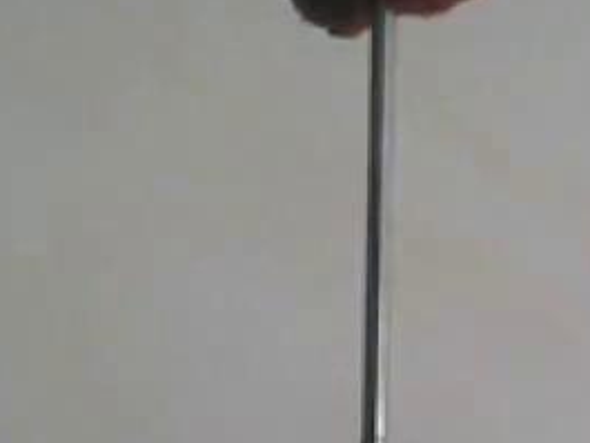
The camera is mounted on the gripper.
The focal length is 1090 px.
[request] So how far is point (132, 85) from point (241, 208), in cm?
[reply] 3.8
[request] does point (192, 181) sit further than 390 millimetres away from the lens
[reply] No
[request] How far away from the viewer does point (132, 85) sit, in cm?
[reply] 26.6
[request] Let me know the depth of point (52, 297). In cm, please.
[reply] 26.3
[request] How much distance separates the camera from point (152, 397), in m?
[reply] 0.266
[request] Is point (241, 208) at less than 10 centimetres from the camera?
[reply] No
